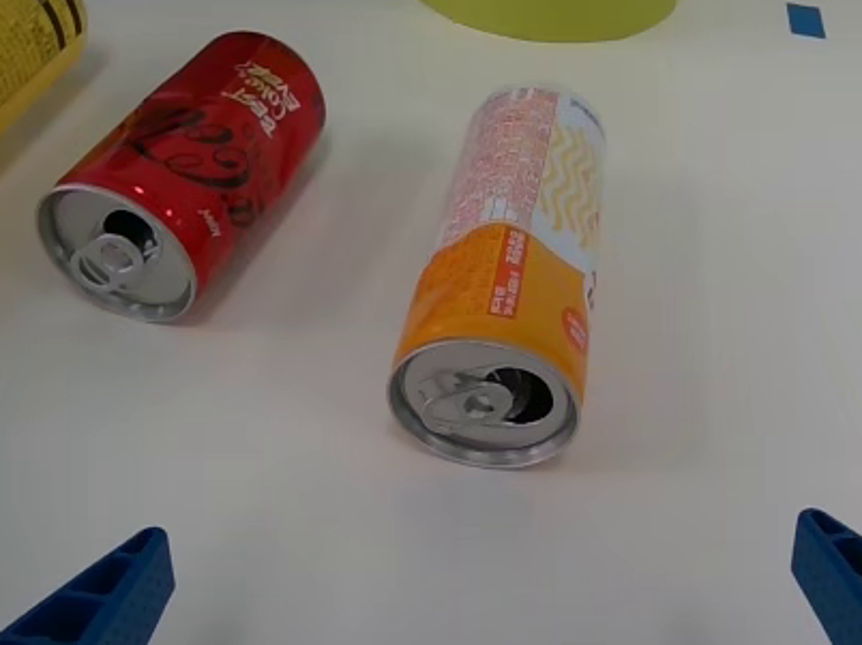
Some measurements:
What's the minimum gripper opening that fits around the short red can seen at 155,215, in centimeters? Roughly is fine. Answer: 5 centimeters
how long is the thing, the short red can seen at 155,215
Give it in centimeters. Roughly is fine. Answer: 11 centimeters
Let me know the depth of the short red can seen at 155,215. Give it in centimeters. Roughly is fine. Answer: 24 centimeters
